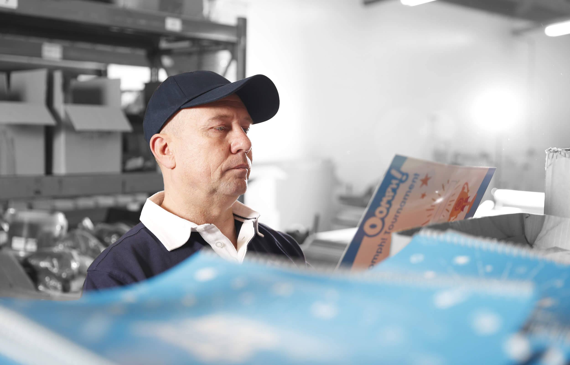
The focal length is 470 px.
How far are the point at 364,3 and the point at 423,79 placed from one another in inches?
42.3

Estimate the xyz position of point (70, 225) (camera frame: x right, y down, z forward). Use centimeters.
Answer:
(-114, 23, 248)

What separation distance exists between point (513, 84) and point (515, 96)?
9 cm

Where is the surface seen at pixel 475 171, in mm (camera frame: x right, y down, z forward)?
(312, -18, 767)

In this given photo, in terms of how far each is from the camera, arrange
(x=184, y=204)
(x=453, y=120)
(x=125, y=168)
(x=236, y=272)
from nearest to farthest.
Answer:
(x=236, y=272)
(x=184, y=204)
(x=125, y=168)
(x=453, y=120)

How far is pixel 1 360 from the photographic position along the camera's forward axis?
0.72 ft

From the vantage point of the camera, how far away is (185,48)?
267 cm

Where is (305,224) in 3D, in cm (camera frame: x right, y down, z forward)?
(19, 39, 443)

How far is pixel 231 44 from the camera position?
2.51 meters

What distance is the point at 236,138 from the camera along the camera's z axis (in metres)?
1.18

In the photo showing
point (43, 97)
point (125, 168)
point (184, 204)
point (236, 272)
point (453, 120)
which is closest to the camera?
point (236, 272)

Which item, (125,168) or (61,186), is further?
(125,168)

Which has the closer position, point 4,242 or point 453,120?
point 4,242

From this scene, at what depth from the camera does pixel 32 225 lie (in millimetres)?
2082

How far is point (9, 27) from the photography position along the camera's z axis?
2256 mm

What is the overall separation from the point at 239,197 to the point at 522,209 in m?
1.51

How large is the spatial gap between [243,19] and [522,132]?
5.23 ft

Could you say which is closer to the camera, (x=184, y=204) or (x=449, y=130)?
(x=184, y=204)

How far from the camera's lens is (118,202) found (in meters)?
2.54

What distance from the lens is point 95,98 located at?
7.22 ft

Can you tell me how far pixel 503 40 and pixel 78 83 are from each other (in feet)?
8.90

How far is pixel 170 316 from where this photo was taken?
0.22 m

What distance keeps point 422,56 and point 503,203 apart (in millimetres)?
2066
